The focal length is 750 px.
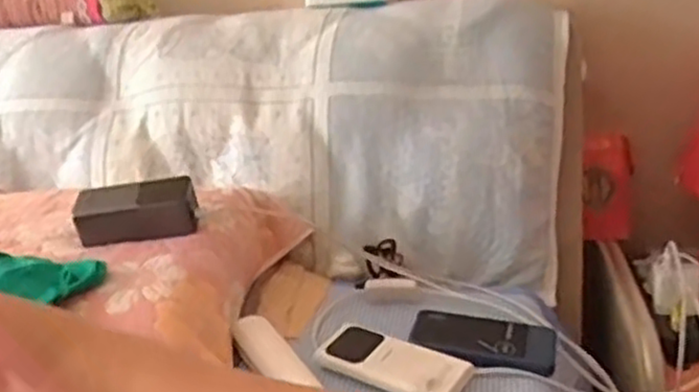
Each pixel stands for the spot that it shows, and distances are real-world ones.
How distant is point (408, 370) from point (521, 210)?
0.987 feet

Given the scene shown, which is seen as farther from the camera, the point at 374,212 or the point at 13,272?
the point at 374,212

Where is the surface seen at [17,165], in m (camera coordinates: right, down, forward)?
(-0.474, -0.043, 1.044)

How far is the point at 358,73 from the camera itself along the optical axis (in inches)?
37.29

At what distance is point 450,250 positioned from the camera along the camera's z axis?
952mm

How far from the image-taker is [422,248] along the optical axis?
961 mm

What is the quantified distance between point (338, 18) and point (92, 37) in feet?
1.181

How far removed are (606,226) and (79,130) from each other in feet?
2.539

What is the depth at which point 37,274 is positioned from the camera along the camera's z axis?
720 mm

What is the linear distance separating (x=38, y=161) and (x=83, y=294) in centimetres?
38.9

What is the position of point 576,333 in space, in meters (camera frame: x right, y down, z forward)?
(0.285, 0.174, 0.976)

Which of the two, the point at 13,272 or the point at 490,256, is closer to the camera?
the point at 13,272

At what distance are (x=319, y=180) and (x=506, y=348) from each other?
1.045ft

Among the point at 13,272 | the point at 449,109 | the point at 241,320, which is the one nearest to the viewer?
the point at 13,272

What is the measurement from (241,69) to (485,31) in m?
0.323

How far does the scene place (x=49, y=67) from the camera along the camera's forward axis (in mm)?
1067

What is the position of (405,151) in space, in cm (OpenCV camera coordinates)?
(6.9, -5.6, 94.0)

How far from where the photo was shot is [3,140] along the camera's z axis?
104.6cm

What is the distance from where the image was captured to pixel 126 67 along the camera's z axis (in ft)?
3.419

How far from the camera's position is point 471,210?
930 mm

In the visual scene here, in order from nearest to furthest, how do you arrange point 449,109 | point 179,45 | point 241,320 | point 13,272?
1. point 13,272
2. point 241,320
3. point 449,109
4. point 179,45

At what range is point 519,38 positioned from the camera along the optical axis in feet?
3.242

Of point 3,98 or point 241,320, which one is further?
point 3,98
